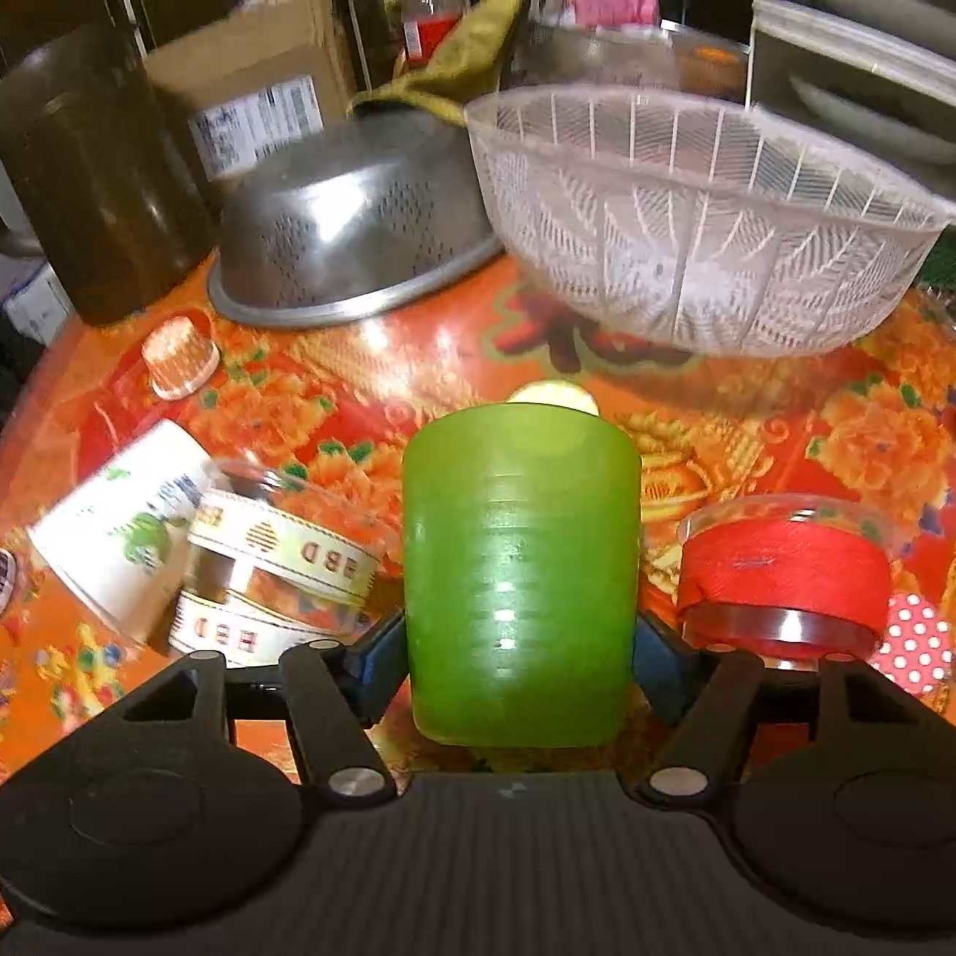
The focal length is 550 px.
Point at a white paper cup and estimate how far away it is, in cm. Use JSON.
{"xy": [113, 539], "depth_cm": 16.0}
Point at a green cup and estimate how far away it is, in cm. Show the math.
Position in the image: (521, 499)
Opposite edges: (522, 404), (522, 746)
Apparent span = 746 - 404 = 342 px
Actual span ~ 7.6 cm
Depth = focal length * actual span / apparent span = 550 * 7.6 / 342 = 12.2 cm
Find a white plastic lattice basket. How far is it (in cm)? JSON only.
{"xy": [697, 223], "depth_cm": 15.6}
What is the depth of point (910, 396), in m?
0.240
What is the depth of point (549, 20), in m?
0.345
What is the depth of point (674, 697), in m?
0.099
